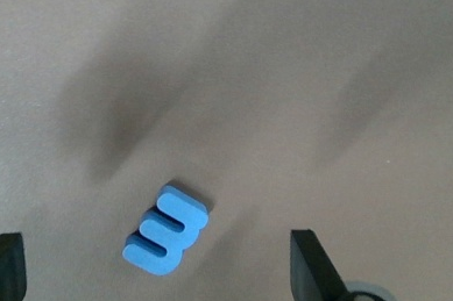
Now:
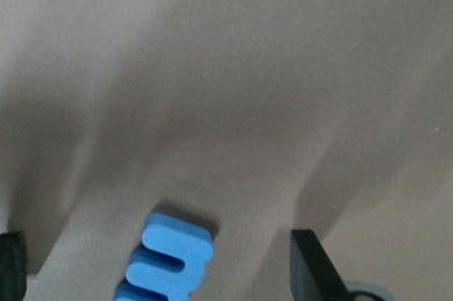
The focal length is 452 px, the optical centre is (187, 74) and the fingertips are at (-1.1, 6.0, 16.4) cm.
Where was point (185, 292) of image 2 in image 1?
[180, 248]
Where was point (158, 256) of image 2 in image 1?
[166, 217]
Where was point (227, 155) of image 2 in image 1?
[230, 150]
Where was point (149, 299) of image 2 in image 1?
[153, 249]
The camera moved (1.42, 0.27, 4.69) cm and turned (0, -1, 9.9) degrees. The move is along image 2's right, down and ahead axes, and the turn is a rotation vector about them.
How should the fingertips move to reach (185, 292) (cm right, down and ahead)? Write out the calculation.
Match in image 1: (180, 248)
Lens distortion: small
Without the rotation = (180, 248) rotated by (0, 1, -9.9) degrees = (218, 246)
Shift in y = 246 − 292 = -46 px
Pixels from centre = 246 − 74 = 172 px
Depth = (focal length × move down − pixels from centre × move ahead) / shift = (452 × 0.27 − 172 × 4.69) / (-46) = (122.04 − 806.68) / (-46) = -684.64 / (-46) = 14.9 cm
Right of the camera = (x − centre x) × depth / focal length = (185 − 187) × 14.9 / 452 = -0.1 cm
Down from the camera = (y − centre y) × depth / focal length = (292 − 74) × 14.9 / 452 = 7.2 cm
From the fingertips = (right, down, depth) − fingertips = (-0.1, 7.2, 14.9) − (-1.1, 6.0, 16.4) = (1.0, 1.2, -1.5) cm
Between the fingers? maybe
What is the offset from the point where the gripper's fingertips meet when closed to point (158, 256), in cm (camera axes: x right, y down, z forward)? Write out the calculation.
Match in image 1: (166, 217)
Lens distortion: small
Without the rotation = (166, 217) rotated by (0, 1, -9.9) degrees = (199, 218)
Shift in x = 199 − 158 = 41 px
Pixels from centre = 199 − 187 = 12 px
Depth = (focal length × move right − pixels from centre × move ahead) / shift = (452 × 1.42 − 12 × 4.69) / 41 = (641.84 − 56.28) / 41 = 585.56 / 41 = 14.3 cm
Right of the camera = (x − centre x) × depth / focal length = (158 − 187) × 14.3 / 452 = -0.9 cm
Down from the camera = (y − centre y) × depth / focal length = (256 − 74) × 14.3 / 452 = 5.8 cm
From the fingertips = (right, down, depth) − fingertips = (-0.9, 5.8, 14.3) − (-1.1, 6.0, 16.4) = (0.2, -0.2, -2.1) cm
Between the fingers? yes
